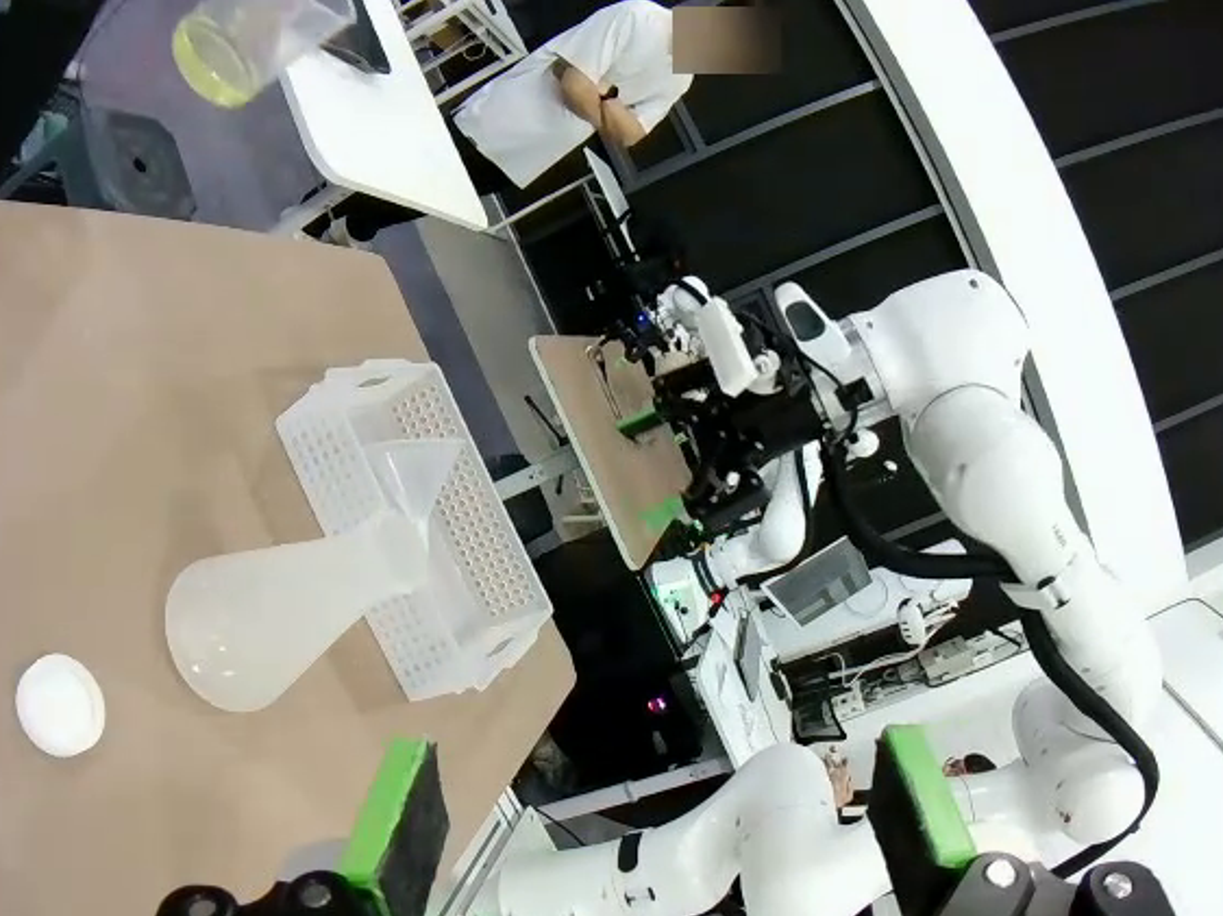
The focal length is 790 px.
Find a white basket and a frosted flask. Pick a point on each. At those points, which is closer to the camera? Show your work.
White basket: at (479, 575), depth ≈ 80.2 cm
Frosted flask: at (262, 625), depth ≈ 39.8 cm
Comparison: 39.8 < 80.2
Answer: frosted flask
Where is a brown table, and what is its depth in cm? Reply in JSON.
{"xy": [99, 390], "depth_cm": 41.8}
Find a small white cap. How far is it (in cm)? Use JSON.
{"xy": [62, 706], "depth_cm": 31.7}
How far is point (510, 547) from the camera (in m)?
0.787
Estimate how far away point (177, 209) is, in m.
1.154
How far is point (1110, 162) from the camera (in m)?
3.676
